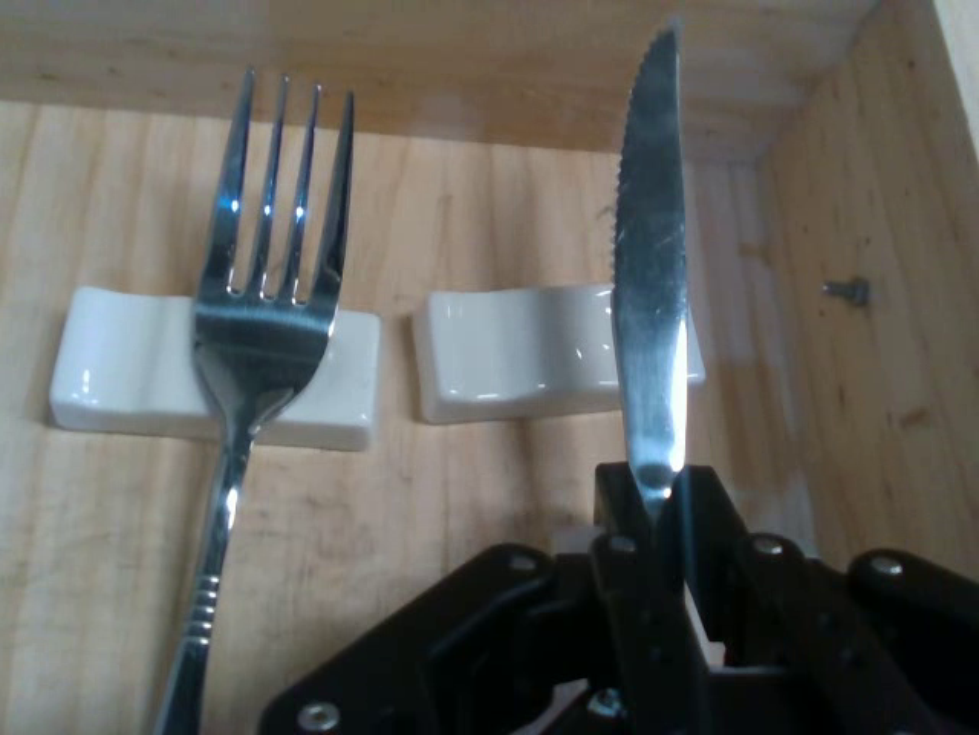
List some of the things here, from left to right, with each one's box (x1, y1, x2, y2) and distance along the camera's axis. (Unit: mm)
1. white ceramic cutlery rest: [49, 288, 381, 450], 217 mm
2. silver metal fork: [153, 70, 353, 735], 214 mm
3. white ceramic cutlery rest: [413, 285, 705, 424], 239 mm
4. metal screw: [509, 553, 537, 571], 138 mm
5. metal screw: [609, 536, 636, 554], 137 mm
6. metal screw: [753, 536, 783, 556], 138 mm
7. metal screw: [821, 277, 869, 306], 236 mm
8. metal screw: [870, 556, 903, 577], 135 mm

